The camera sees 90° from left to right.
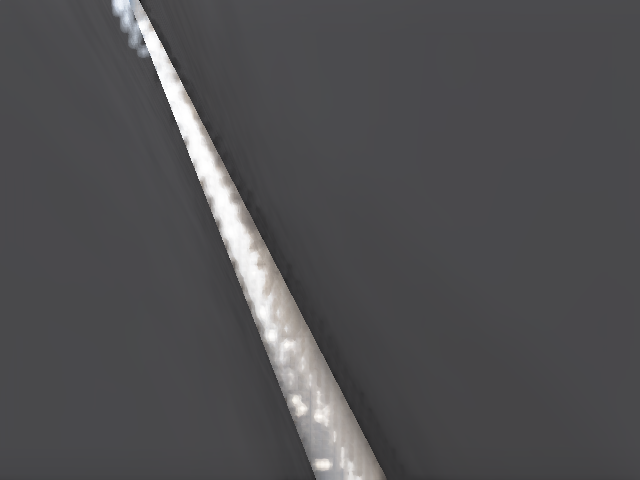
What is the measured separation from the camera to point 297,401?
59.8 cm

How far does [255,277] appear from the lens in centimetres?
80.0

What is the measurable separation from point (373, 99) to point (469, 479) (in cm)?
18.5

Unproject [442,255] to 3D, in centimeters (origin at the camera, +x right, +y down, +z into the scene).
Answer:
(3.8, 0.5, 10.1)

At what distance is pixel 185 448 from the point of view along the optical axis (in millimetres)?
112

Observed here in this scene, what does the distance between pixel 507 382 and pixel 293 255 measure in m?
0.347

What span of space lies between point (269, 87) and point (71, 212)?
0.139m

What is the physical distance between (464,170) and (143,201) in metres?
0.197

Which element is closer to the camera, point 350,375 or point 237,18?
point 237,18

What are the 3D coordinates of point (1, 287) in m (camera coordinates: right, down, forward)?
(-0.063, 0.009, 0.064)

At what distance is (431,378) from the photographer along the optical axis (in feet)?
0.502

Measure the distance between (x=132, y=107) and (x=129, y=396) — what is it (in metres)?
0.340

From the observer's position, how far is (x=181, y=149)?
2.888ft

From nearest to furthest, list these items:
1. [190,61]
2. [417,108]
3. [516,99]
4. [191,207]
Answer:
[516,99], [417,108], [191,207], [190,61]

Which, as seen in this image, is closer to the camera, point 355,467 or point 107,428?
point 107,428

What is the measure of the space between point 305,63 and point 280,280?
677mm

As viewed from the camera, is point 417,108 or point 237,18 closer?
point 417,108

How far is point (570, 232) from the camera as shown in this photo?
0.193ft

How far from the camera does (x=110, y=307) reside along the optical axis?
0.340 feet

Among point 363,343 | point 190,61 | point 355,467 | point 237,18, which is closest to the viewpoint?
point 237,18

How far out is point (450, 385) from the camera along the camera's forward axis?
0.136 meters

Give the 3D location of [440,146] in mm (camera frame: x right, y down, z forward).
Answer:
(30, -24, 81)

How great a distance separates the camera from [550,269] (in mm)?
66
